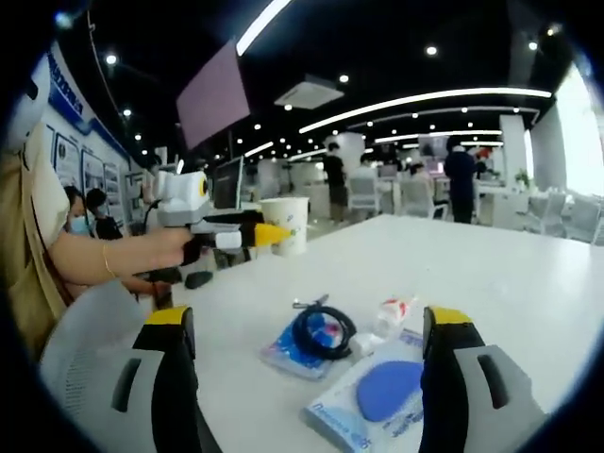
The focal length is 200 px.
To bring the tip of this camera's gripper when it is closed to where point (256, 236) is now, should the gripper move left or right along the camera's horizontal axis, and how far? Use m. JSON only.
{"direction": "left", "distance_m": 0.077}

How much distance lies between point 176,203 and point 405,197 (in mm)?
2739

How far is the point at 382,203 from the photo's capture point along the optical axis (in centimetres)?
339.6

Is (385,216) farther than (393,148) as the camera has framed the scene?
No

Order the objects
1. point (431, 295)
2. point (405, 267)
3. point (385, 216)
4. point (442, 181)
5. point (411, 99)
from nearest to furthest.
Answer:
1. point (431, 295)
2. point (405, 267)
3. point (385, 216)
4. point (442, 181)
5. point (411, 99)

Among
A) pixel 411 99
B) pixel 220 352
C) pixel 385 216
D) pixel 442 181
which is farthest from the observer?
pixel 411 99

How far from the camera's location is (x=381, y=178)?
11.239 ft

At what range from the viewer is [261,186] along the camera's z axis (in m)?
5.289

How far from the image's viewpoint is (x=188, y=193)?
0.224m

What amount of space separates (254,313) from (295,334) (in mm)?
150

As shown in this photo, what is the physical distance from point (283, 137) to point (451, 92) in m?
4.367

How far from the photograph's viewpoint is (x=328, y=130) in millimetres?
5304

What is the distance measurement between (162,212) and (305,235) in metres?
0.207

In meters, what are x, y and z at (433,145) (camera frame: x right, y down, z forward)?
(2.041, -1.233, 2.595)

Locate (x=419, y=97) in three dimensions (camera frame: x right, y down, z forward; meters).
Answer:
(2.226, -2.469, 2.940)

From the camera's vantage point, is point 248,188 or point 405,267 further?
point 248,188

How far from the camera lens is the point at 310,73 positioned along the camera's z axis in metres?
2.636

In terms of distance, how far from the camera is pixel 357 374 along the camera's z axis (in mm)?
211

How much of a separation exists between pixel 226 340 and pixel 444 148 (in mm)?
3552

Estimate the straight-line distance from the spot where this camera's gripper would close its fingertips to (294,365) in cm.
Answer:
18.2

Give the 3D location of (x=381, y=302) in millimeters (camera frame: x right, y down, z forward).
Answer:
(160, 172, 384)

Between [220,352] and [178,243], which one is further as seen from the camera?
[220,352]

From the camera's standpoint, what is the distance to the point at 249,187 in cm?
518.5

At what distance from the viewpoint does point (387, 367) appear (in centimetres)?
21.1

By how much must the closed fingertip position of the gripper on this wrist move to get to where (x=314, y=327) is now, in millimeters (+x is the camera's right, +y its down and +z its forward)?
(2, 123, 181)

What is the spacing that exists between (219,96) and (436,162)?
3.258 meters

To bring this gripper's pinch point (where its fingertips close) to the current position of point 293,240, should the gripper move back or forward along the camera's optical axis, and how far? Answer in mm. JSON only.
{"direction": "forward", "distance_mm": 155}
